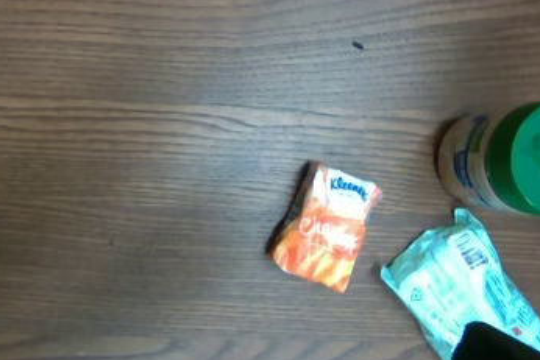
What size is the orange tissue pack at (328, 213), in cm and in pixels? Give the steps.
True size ≈ 7.2 cm
Edge pixels: (305, 277), (344, 173)
Size in the image = sqrt((344 - 305)^2 + (277 - 173)^2) = 111 px
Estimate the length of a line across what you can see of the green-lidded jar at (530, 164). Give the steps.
True size ≈ 6.1 cm
Edge pixels: (530, 105), (530, 214)
Size in the image = 214 - 105 = 109 px
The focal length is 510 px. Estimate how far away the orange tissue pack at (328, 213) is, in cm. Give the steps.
Depth = focal length * true size / size in the image = 510 * 7.2 / 111 = 33.1 cm
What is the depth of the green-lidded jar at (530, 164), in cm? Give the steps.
Depth = focal length * true size / size in the image = 510 * 6.1 / 109 = 28.5 cm
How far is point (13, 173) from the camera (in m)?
0.35
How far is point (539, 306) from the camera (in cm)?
36.4
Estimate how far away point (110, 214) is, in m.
0.35
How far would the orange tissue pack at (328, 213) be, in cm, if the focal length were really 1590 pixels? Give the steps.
Depth = focal length * true size / size in the image = 1590 * 7.2 / 111 = 103.1 cm
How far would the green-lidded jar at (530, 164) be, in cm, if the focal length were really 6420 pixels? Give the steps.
Depth = focal length * true size / size in the image = 6420 * 6.1 / 109 = 359.3 cm
